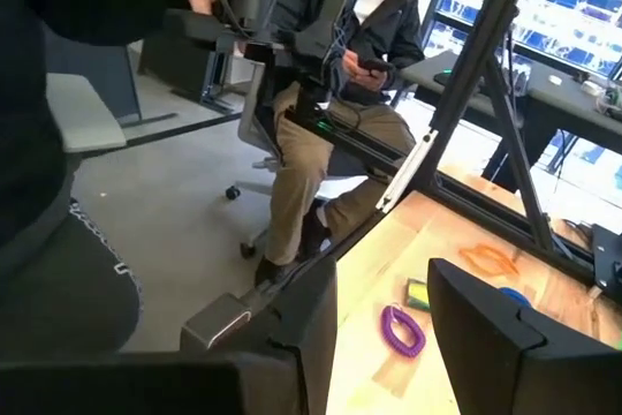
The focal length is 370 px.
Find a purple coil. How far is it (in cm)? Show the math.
Position in the image: (391, 311)
Opposite edges: (382, 312), (420, 350)
Span in the image = √((420 − 382)² + (350 − 312)²) = 54 px
Real span ≈ 5.2 cm
Depth = focal length × real span / span in the image = 370 × 5.2 / 54 = 35.6 cm
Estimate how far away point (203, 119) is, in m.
2.316
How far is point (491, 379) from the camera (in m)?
0.069
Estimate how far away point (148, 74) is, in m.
2.595
